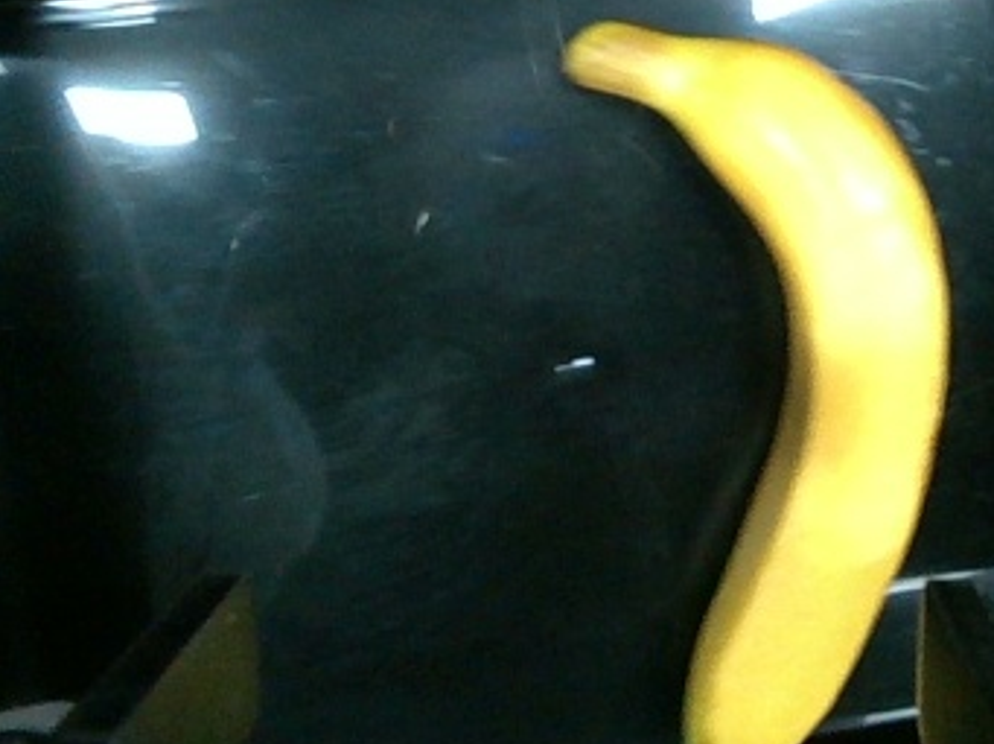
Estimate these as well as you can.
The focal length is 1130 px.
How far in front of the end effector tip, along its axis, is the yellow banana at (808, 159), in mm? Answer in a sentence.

The forward offset of the yellow banana at (808, 159) from the gripper's fingertips along the tool axis is 103 millimeters.

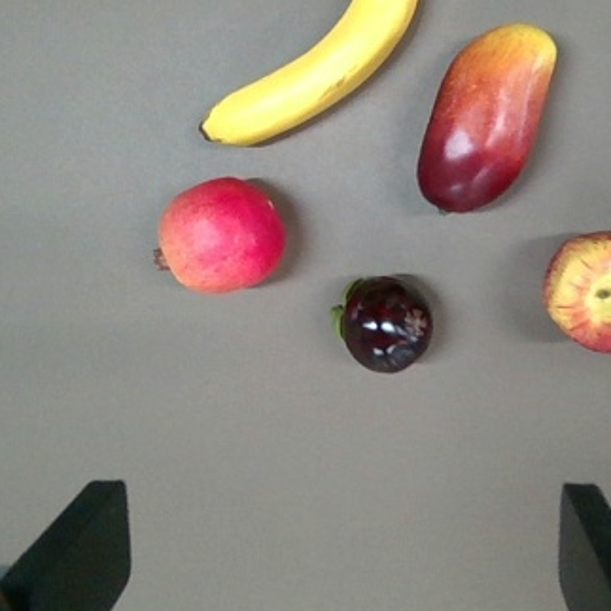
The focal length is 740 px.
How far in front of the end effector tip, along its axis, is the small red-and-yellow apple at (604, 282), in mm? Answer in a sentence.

The forward offset of the small red-and-yellow apple at (604, 282) from the gripper's fingertips along the tool axis is 255 millimeters.

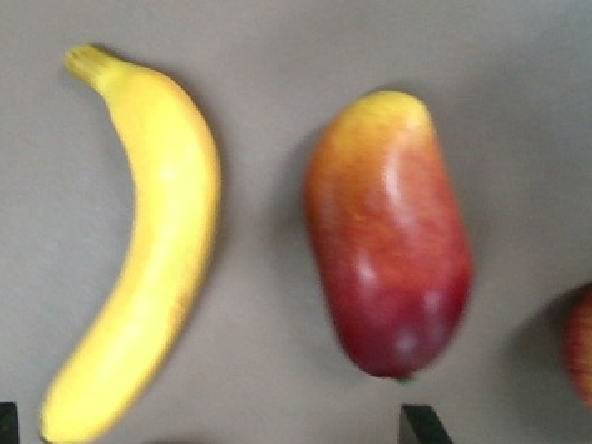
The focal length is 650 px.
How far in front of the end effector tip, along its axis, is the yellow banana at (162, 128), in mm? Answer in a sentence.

The forward offset of the yellow banana at (162, 128) from the gripper's fingertips along the tool axis is 124 millimeters.

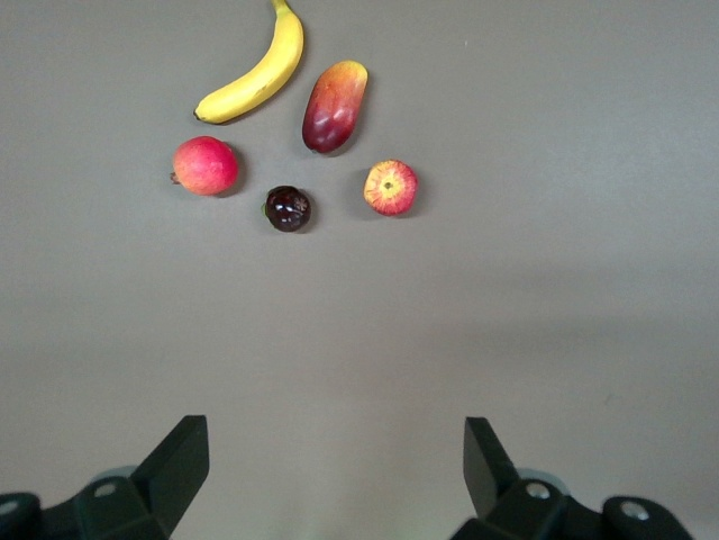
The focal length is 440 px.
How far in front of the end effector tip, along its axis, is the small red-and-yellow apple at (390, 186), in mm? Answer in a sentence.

The forward offset of the small red-and-yellow apple at (390, 186) from the gripper's fingertips along the tool axis is 382 millimeters.

